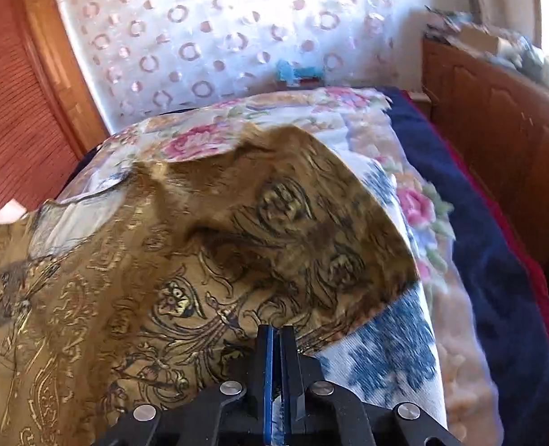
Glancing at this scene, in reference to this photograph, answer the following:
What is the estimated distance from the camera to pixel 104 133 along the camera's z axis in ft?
6.277

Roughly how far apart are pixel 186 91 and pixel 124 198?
6.235 ft

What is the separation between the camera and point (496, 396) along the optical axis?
0.242m

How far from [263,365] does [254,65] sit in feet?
6.574

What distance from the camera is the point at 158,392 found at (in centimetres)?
12.2

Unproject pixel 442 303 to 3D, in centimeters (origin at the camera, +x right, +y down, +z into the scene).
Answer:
(27.0, 11.9, 37.3)

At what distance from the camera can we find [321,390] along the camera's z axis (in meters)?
0.070

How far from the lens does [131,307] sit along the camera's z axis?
0.163 m

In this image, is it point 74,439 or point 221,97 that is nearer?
point 74,439

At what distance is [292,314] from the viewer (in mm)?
160

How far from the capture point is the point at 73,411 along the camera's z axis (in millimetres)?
111

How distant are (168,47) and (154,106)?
1.620 feet

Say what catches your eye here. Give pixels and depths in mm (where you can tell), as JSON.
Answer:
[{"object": "navy blanket", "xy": [479, 236], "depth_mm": 461}, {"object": "sleeve", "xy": [277, 227]}]

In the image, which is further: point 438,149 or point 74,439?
point 438,149

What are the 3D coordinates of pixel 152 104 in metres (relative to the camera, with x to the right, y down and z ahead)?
(-0.931, -0.947, 1.881)

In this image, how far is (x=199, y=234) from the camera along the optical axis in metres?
0.193

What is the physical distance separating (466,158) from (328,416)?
1.722 m

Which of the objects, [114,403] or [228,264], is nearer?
[114,403]
